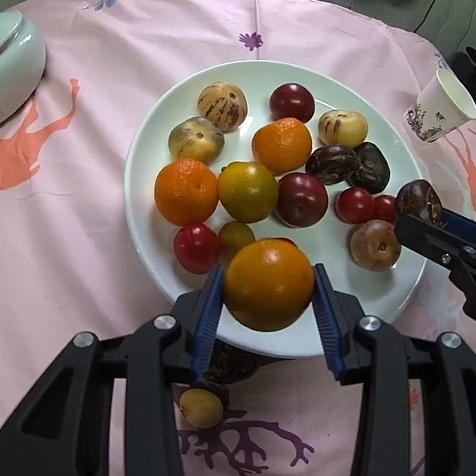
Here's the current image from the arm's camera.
Of the two, the orange citrus fruit located at (269,284) and the dark fruit located at (230,365), the farther is the dark fruit.
The estimated depth of the white plate from the camera is 0.198 meters.
The straight-line distance between the table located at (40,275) and the orange citrus fruit located at (269,284) is 0.178 meters.
Measured across, the orange citrus fruit located at (269,284) comes to 0.036 meters.
The depth of the table is 0.150 meters.
